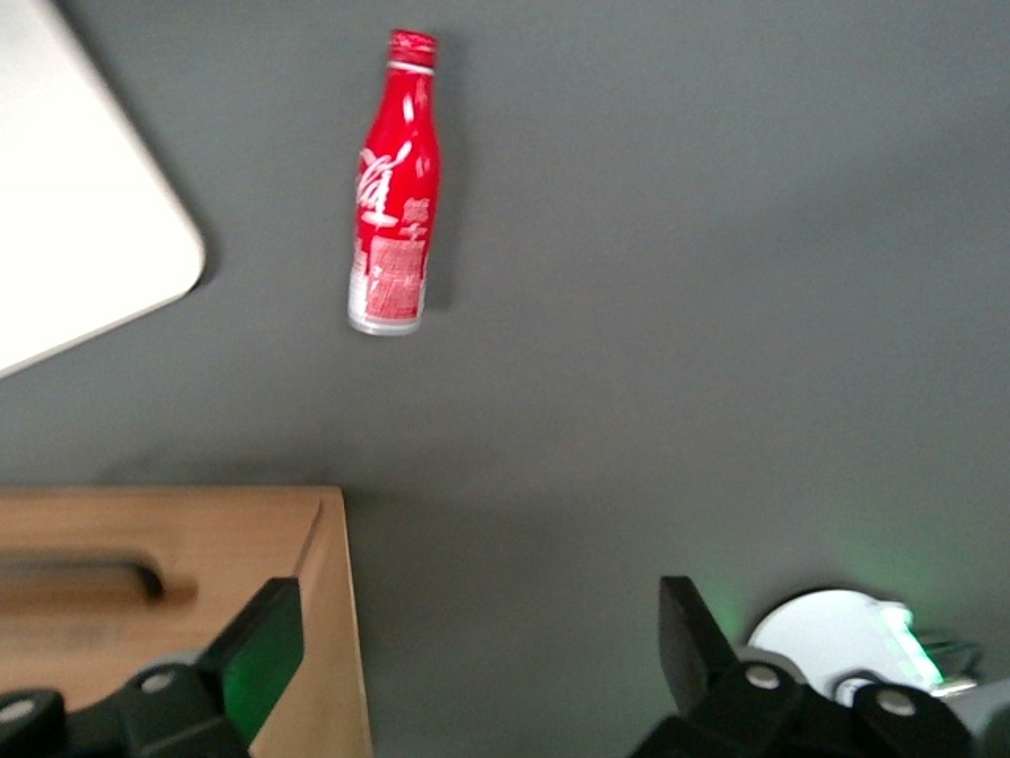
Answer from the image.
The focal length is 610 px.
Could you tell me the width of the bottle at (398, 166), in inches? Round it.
2 in
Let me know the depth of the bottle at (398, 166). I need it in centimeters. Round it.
35 cm
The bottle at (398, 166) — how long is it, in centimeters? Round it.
18 cm
